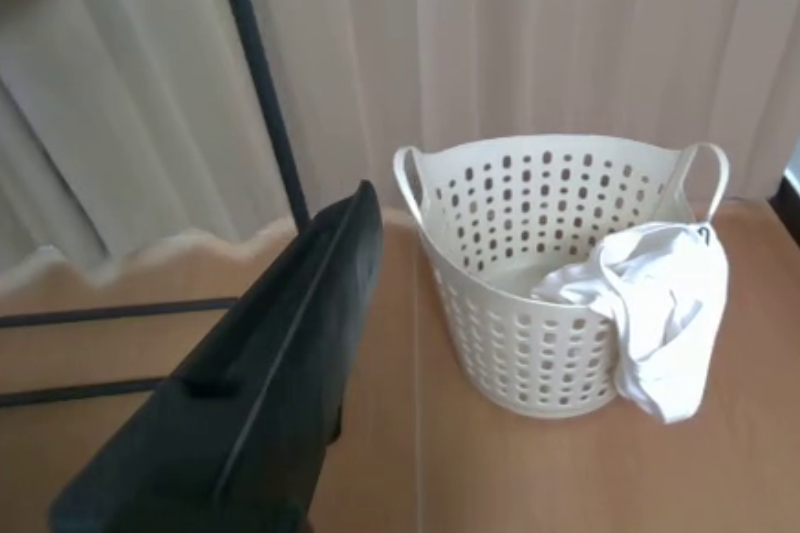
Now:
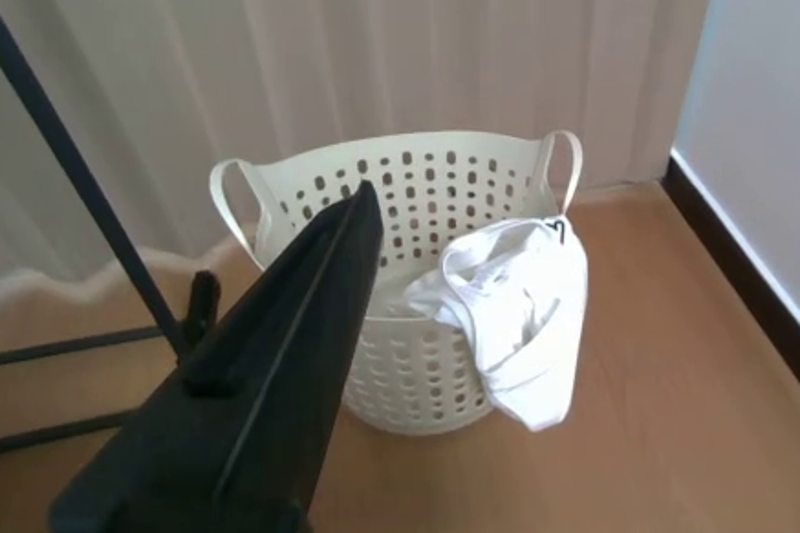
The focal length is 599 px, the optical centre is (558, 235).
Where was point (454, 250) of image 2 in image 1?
[605, 245]
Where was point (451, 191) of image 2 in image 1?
[582, 192]
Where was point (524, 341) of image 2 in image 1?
[667, 338]
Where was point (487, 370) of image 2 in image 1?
[638, 360]
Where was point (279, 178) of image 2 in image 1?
[438, 167]
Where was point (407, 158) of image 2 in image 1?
[547, 157]
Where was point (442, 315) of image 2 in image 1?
[596, 305]
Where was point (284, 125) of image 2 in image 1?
[433, 119]
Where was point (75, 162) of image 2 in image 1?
[281, 138]
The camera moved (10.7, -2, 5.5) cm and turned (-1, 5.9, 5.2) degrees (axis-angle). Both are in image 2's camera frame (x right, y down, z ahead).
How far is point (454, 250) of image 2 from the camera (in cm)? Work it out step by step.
In image 1: (605, 245)
Lens distortion: small
Without the rotation = (605, 245) rotated by (1, -5.9, -5.2) degrees = (544, 233)
Disparity in x = 544 - 454 = 90 px
Pixels from centre = 544 - 558 = -14 px
Depth = (focal length * move right - pixels from centre * move ahead) / disparity = (599 * 10.7 - (-14) * 5.5) / 90 = (6409.3 - (-77)) / 90 = 6486.3 / 90 = 72.1 cm
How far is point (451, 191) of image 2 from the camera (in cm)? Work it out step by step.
In image 1: (582, 192)
Lens distortion: small
Without the rotation = (582, 192) rotated by (1, -5.9, -5.2) degrees = (516, 182)
Disparity in x = 516 - 451 = 65 px
Pixels from centre = 516 - 558 = -42 px
Depth = (focal length * move right - pixels from centre * move ahead) / disparity = (599 * 10.7 - (-42) * 5.5) / 65 = (6409.3 - (-231)) / 65 = 6640.3 / 65 = 102.2 cm
